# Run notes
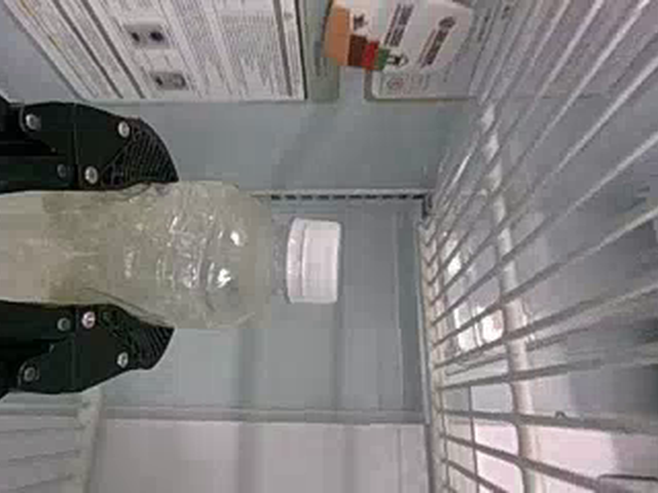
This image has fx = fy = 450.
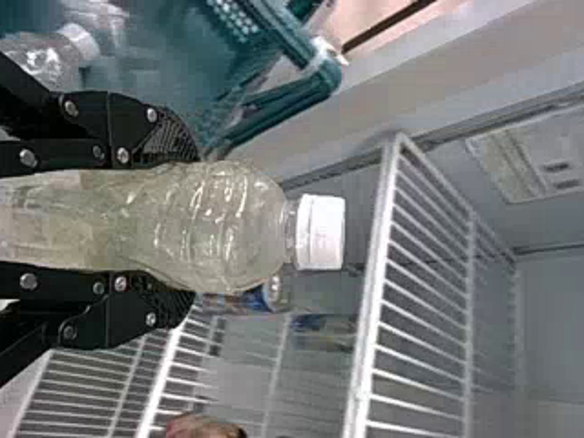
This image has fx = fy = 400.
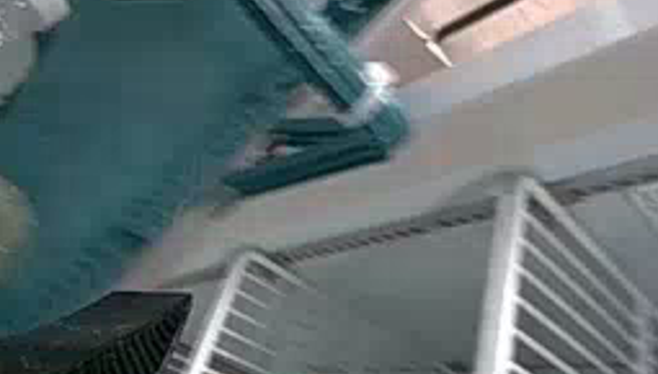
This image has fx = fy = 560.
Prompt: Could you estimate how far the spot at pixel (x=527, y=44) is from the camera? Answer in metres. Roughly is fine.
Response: ~0.27 m

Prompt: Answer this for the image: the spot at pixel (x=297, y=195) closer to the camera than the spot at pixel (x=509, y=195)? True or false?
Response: false

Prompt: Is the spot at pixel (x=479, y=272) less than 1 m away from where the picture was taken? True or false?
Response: true

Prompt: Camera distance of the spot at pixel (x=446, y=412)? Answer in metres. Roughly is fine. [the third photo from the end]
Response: ~0.32 m

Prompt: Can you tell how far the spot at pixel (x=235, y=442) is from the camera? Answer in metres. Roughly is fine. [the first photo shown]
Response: ~0.35 m

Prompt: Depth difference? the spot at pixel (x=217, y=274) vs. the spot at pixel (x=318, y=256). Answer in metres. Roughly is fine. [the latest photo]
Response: ~0.08 m

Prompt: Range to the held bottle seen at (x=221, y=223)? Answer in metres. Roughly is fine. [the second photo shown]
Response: ~0.15 m

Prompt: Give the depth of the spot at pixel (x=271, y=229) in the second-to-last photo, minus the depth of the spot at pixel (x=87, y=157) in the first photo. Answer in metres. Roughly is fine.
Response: 0.03 m

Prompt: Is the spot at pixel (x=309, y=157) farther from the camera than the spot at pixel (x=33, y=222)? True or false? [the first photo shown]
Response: true

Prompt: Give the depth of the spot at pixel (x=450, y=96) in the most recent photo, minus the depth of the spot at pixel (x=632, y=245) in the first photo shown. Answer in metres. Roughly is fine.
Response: -0.09 m

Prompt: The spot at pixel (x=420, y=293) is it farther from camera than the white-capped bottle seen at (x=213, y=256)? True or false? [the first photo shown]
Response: true

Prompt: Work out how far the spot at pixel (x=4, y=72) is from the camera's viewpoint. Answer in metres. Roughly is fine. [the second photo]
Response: ~0.11 m

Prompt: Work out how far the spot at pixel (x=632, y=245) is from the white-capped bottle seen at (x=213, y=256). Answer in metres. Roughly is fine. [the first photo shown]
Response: ~0.39 m

